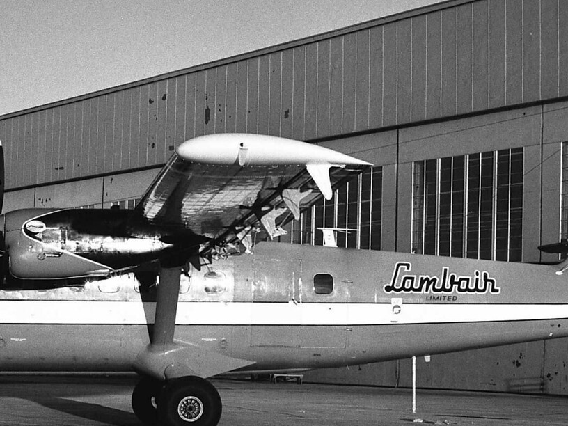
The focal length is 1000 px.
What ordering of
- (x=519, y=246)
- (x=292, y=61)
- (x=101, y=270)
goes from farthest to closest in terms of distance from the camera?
(x=292, y=61) → (x=519, y=246) → (x=101, y=270)

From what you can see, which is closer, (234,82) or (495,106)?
(495,106)

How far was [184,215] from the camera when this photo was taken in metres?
14.2

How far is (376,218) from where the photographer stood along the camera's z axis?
123 feet

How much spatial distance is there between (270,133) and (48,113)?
15337mm

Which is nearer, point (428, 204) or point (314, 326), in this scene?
point (314, 326)

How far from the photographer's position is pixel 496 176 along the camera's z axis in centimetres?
3408

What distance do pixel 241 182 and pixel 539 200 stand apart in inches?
847

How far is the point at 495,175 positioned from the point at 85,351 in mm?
21531

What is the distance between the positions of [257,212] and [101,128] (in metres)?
34.4

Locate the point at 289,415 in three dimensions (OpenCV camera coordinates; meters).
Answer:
(0.11, 3.89, 19.19)

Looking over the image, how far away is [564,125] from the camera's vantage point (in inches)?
1278

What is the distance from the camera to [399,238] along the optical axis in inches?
1431

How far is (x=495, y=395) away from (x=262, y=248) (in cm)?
1776

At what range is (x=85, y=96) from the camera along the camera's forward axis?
160ft

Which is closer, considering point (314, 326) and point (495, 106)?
point (314, 326)

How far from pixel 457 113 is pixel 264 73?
9.36 meters

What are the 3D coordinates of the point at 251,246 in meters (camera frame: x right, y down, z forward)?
(-0.51, 0.53, 15.92)

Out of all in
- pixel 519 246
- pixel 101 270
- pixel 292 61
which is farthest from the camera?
pixel 292 61

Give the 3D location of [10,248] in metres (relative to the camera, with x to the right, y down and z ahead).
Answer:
(-3.82, 0.50, 14.01)

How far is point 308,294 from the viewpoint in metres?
16.2

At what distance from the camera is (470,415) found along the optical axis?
811 inches

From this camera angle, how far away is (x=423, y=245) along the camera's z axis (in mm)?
35598
